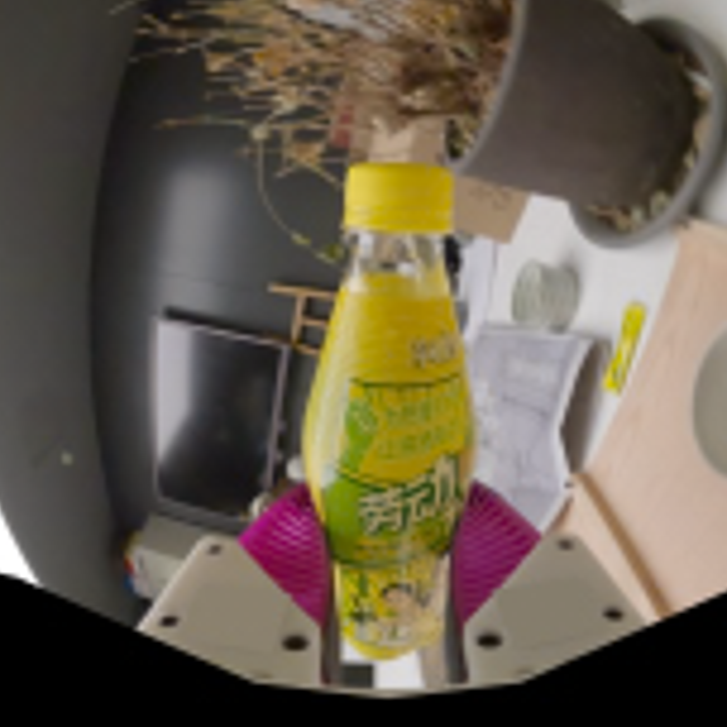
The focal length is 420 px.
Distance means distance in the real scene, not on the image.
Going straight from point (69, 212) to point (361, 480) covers 2.71 meters.
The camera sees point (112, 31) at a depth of 1.50 meters.
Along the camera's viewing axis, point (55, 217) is 1.80 meters out.
